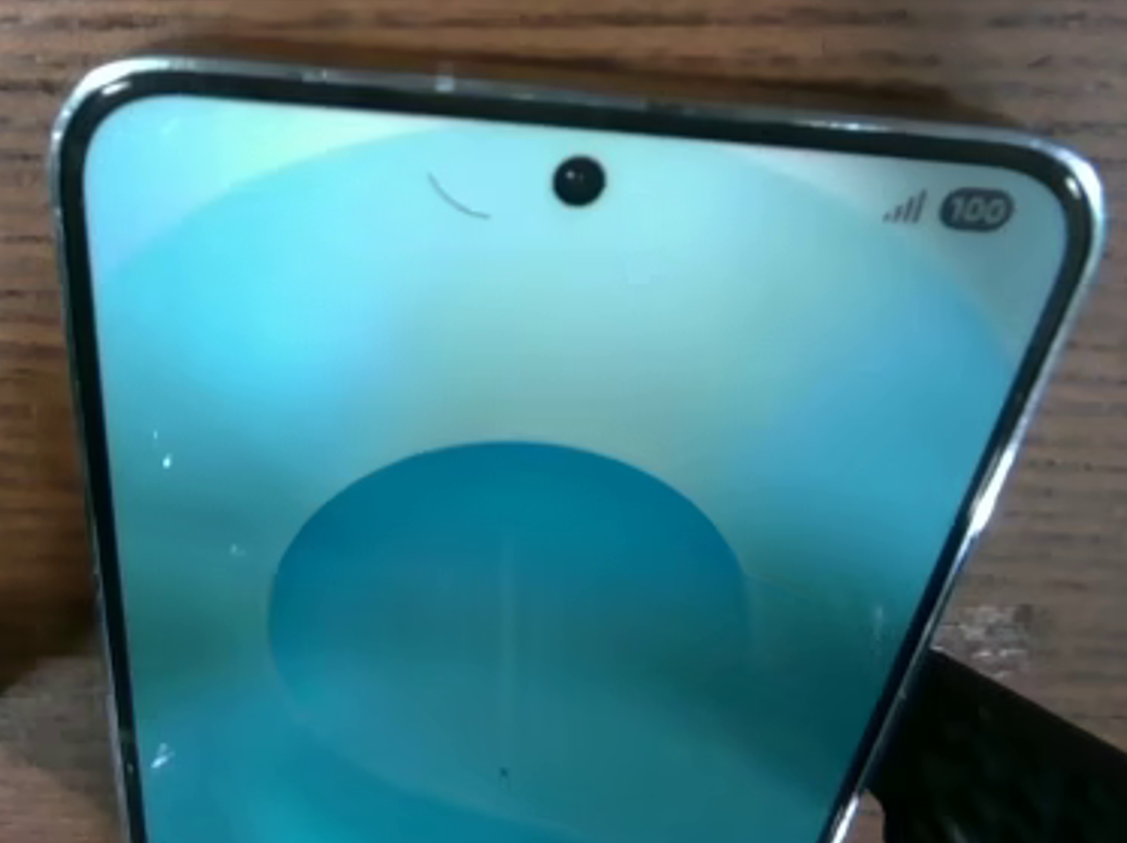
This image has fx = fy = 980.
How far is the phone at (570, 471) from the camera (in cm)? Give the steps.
Actual span ≈ 7.2 cm
Endpoints: (89, 471), (1004, 471)
Span in pixels = 1004 - 89 = 915 px
Depth = focal length * actual span / span in pixels = 980 * 7.2 / 915 = 7.7 cm
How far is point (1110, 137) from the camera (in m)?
0.073
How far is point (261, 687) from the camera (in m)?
0.088
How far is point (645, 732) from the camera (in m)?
0.089
